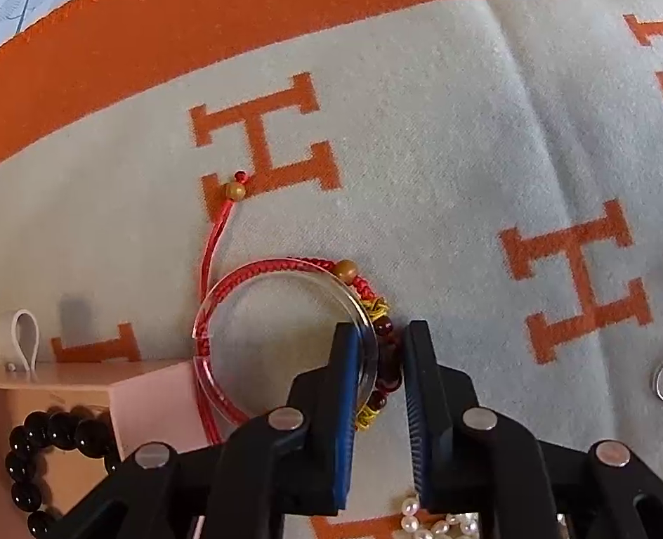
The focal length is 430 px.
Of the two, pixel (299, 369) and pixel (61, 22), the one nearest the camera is pixel (299, 369).
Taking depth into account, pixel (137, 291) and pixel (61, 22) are 0.146 m apart.
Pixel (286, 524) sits 0.132 m from the camera.
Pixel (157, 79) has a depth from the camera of 0.147 m.
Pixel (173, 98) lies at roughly 0.145 m from the camera.
